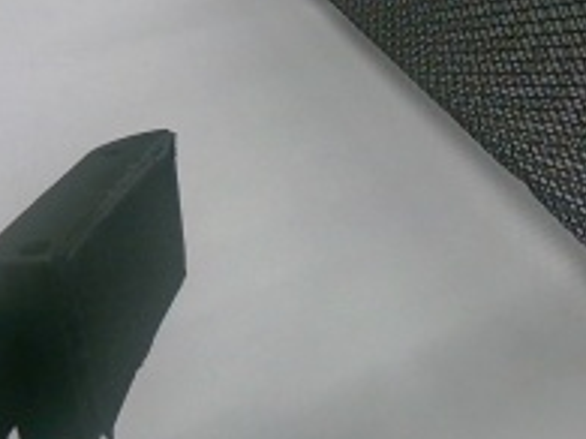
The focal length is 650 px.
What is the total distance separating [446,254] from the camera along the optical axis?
7.86 inches

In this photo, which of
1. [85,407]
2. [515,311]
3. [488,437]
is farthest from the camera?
[515,311]

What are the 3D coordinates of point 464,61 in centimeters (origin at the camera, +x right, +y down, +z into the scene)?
(7.3, -6.7, 26.9)

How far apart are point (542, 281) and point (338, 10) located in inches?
6.80

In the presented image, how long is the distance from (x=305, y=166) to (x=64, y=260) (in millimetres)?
159

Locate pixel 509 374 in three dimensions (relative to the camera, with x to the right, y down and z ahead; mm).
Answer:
(58, 41, 170)

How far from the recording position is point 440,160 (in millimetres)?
229

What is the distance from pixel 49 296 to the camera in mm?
74

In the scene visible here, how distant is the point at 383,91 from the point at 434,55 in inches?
1.32

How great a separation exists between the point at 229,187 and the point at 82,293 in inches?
5.74

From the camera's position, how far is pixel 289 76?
0.266 meters

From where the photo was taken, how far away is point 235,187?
0.222 meters

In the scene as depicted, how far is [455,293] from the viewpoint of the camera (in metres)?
0.189

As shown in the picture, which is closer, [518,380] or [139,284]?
[139,284]

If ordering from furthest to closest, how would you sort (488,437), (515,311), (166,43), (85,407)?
(166,43) > (515,311) > (488,437) > (85,407)

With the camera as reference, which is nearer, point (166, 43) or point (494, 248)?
point (494, 248)

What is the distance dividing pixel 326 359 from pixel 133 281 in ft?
0.310

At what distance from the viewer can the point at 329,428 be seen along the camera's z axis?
0.162 metres

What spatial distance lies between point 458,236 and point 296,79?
0.332 ft

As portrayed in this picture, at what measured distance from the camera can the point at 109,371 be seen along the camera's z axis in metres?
0.084

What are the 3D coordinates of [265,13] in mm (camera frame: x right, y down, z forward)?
(-12, -96, 303)

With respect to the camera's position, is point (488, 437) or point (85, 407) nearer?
point (85, 407)

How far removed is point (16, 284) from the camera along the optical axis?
0.245 feet
